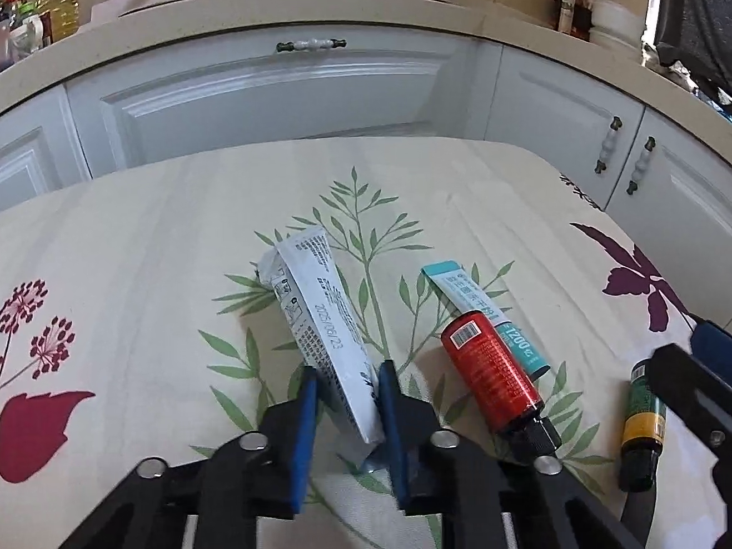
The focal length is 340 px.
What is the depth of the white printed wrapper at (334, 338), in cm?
12.6
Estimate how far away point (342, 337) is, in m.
0.118
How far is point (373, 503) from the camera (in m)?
0.107
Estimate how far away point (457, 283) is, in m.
0.181
